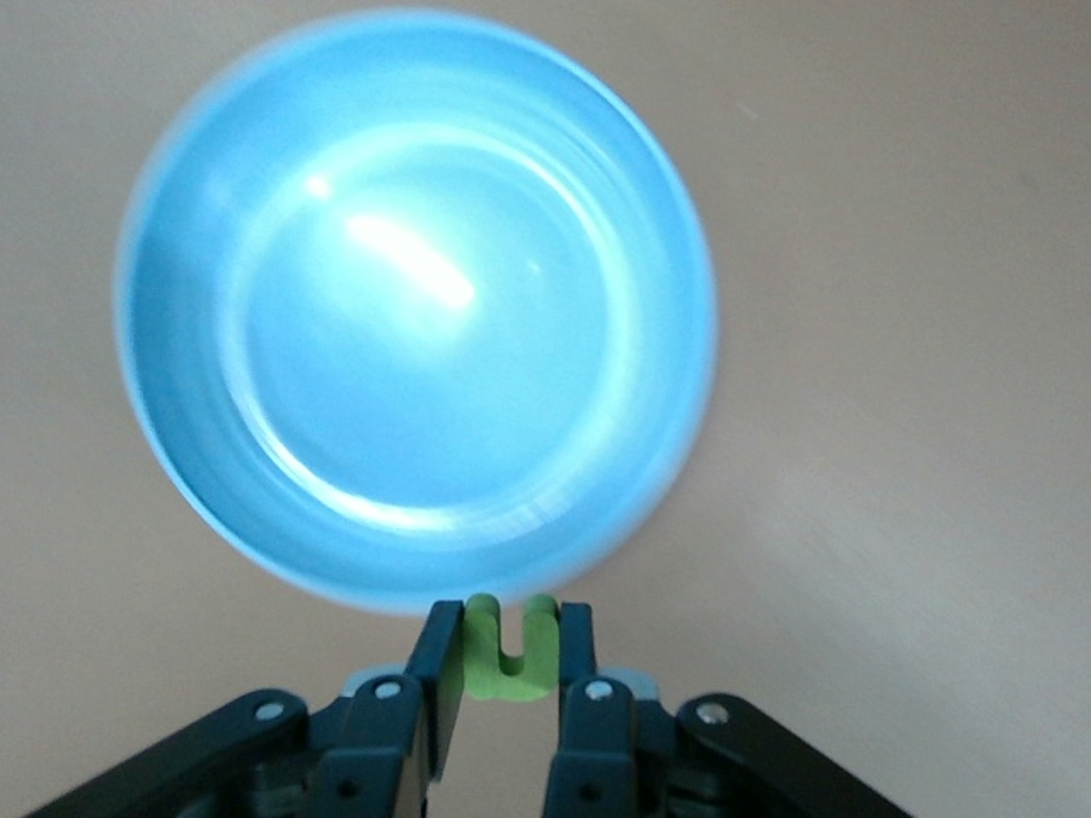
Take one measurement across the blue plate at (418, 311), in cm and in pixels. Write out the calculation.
Physical span ≈ 20.1 cm
Edges: (119, 344), (710, 276)
Span in the image = sqrt((710 - 119)^2 + (344 - 276)^2) = 595 px
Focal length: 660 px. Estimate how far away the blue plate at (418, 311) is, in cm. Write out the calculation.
Distance from the camera = focal length * physical span / span in the image = 660 * 20.1 / 595 = 22.3 cm
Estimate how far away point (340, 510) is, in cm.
24.3
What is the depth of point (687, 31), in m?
0.243
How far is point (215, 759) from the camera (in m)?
0.098
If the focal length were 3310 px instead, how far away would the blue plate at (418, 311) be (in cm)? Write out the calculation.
Distance from the camera = focal length * physical span / span in the image = 3310 * 20.1 / 595 = 111.8 cm
